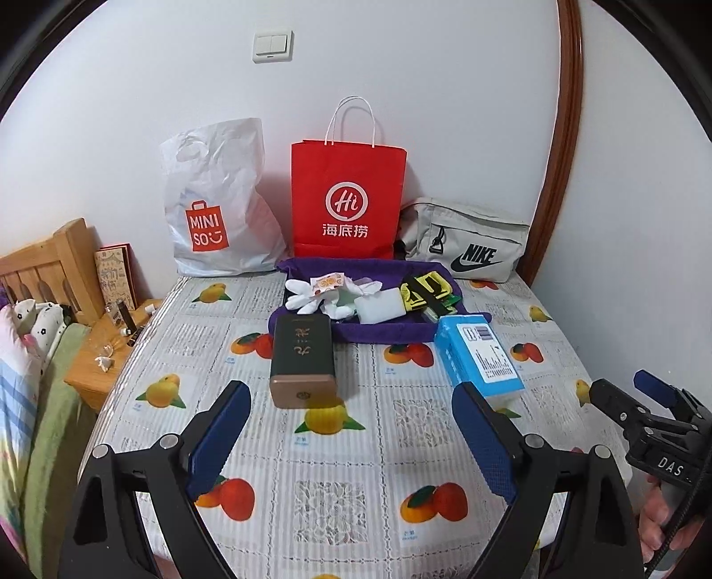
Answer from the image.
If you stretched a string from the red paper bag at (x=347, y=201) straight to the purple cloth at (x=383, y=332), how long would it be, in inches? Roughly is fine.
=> 11 inches
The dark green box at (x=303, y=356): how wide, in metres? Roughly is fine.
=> 0.08 metres
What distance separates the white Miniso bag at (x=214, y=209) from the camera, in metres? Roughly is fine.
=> 0.43 metres
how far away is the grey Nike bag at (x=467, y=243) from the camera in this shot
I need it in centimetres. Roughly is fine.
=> 58 centimetres
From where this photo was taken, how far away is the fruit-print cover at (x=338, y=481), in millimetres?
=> 269 millimetres
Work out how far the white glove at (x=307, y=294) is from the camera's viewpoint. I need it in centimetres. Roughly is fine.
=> 46 centimetres
